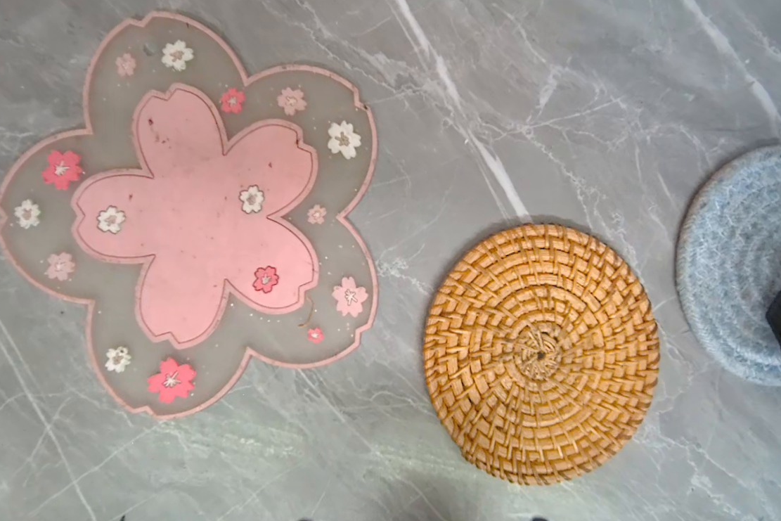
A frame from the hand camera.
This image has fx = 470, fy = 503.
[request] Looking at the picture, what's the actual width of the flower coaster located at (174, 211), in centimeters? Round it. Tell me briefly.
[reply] About 14 cm across.
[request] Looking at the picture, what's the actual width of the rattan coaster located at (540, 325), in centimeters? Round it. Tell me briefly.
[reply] About 11 cm across.
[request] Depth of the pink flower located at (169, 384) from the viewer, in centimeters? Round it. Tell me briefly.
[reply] About 20 cm from the camera.
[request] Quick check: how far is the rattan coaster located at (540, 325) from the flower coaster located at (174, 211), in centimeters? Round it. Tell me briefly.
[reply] Just about 16 cm.
